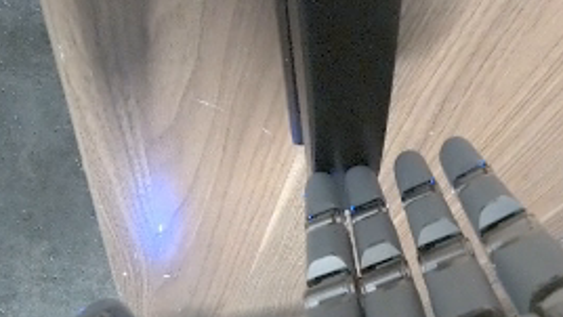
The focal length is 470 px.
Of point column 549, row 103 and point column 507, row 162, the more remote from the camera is point column 507, row 162.
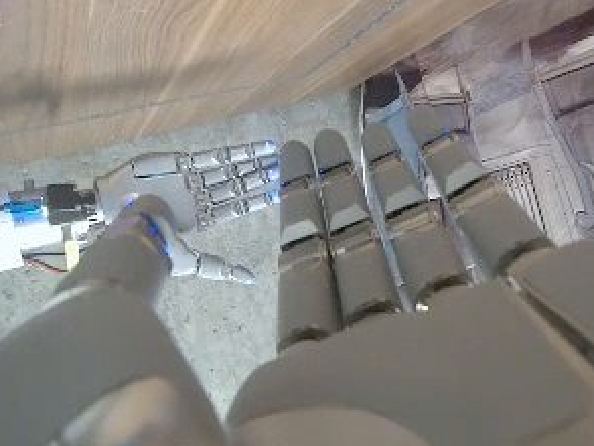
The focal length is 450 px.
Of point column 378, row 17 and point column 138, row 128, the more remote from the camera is point column 138, row 128.
